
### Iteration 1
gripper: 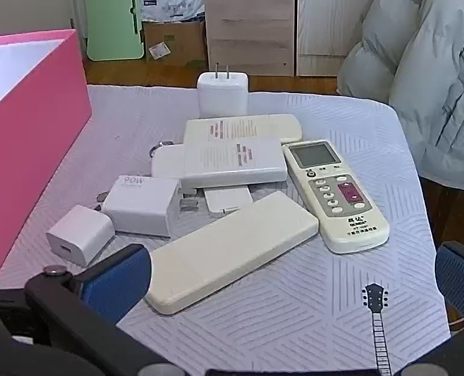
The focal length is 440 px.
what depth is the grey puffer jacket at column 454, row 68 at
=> 803 millimetres

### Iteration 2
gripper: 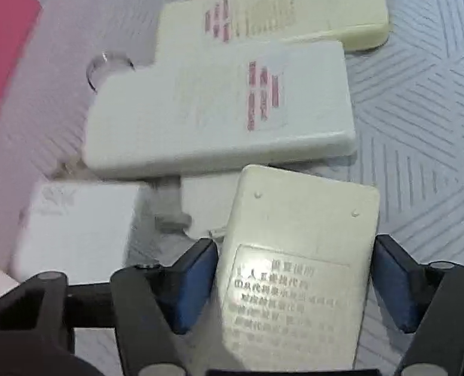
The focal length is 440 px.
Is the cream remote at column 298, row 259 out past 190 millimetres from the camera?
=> No
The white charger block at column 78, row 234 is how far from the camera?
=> 176 millimetres
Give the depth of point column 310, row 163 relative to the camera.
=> 190 millimetres

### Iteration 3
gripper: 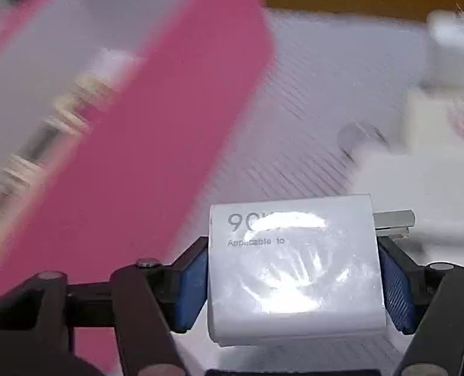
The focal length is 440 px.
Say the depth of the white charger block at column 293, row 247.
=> 127 millimetres

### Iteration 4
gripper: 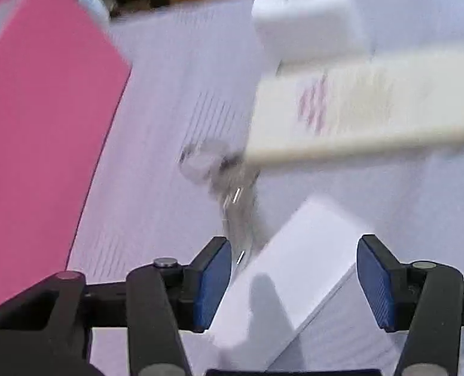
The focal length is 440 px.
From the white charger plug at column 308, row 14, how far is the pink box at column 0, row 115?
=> 179 millimetres
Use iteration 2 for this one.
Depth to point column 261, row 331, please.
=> 126 millimetres
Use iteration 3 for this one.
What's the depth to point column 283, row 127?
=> 319 millimetres
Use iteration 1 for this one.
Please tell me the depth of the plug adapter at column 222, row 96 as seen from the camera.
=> 475 millimetres
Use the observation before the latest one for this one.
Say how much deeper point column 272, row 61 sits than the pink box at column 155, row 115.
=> 119 millimetres
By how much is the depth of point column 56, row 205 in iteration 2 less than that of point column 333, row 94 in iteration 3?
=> 138 millimetres
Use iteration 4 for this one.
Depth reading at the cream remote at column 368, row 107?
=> 204 millimetres
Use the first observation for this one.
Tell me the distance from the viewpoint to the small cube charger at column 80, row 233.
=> 340 millimetres
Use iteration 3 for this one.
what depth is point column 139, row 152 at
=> 241 millimetres
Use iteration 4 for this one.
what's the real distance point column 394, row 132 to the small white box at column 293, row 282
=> 82 millimetres
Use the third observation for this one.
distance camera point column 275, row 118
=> 326 millimetres
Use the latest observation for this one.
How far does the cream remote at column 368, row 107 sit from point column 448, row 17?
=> 88 millimetres
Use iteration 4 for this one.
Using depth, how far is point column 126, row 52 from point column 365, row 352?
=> 287 millimetres
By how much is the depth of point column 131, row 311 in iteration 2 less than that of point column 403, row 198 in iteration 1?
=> 302 millimetres
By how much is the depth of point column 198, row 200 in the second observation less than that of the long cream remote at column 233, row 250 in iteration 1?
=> 133 millimetres
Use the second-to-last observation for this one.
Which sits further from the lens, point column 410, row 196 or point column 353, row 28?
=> Point column 353, row 28
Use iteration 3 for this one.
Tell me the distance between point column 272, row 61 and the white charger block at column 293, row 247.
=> 271 millimetres
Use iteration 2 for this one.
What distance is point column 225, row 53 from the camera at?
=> 203 millimetres
